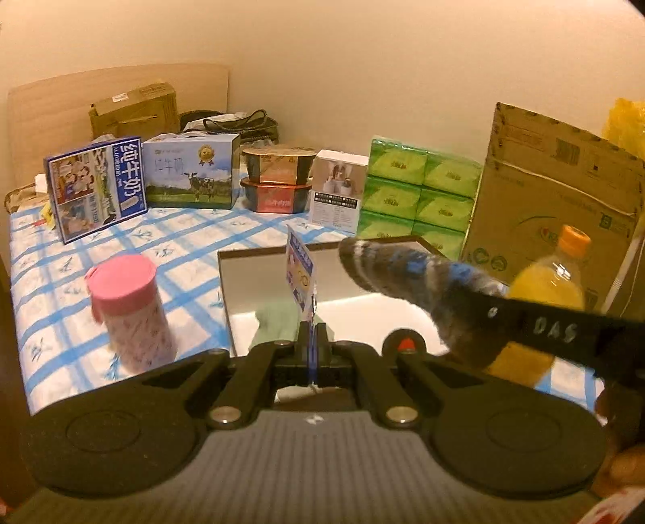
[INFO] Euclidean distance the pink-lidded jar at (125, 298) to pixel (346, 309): 34.4 cm.
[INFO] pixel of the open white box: (242, 282)
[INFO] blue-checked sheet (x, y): (182, 250)
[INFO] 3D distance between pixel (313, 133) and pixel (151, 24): 112.1 cm.
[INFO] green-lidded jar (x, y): No green-lidded jar in this image.
